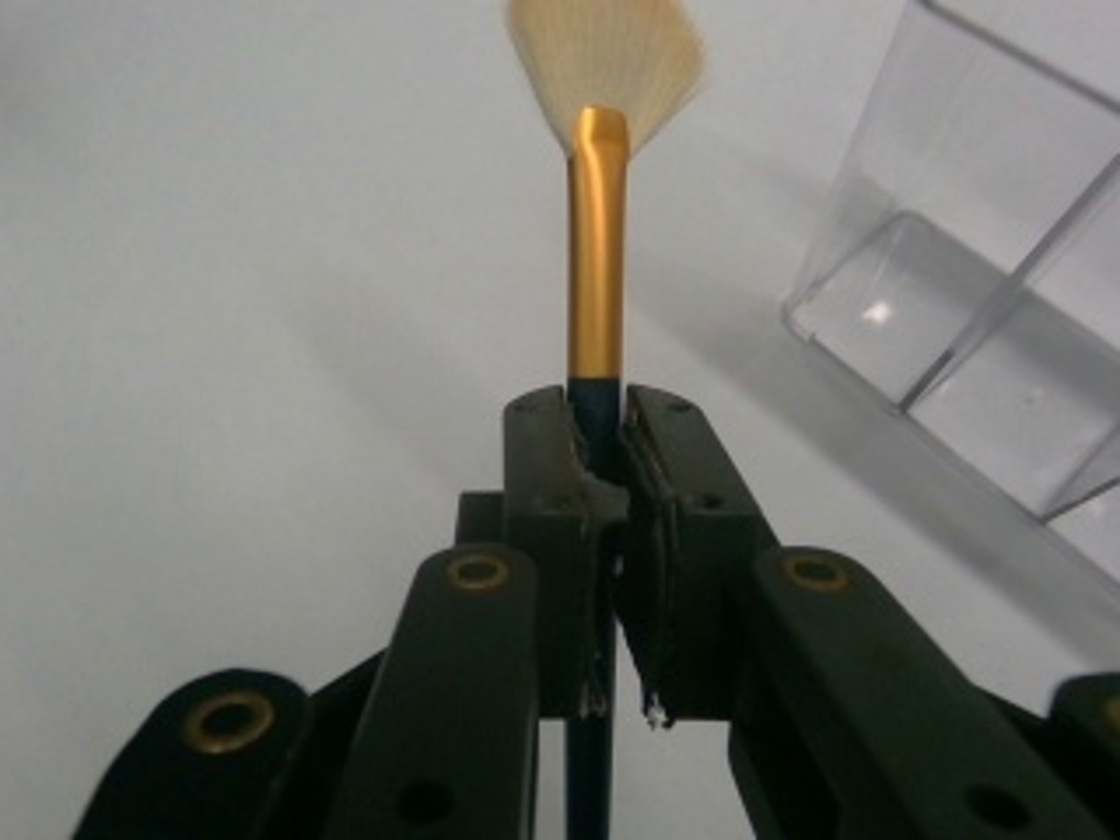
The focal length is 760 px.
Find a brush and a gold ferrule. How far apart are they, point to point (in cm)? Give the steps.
Brush: pixel (610, 50), depth ≈ 9.4 cm
Gold ferrule: pixel (600, 145), depth ≈ 9.4 cm
Offset across the image ≈ 1.2 cm
Depth offset = 9.4 - 9.4 = 0.0 cm
Straight-line distance = √(offset across the image² + depth offset²) = √(1.2² + 0.0²) = 1.2 cm
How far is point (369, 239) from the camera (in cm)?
24.0
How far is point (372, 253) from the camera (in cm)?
23.8
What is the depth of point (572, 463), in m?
0.087
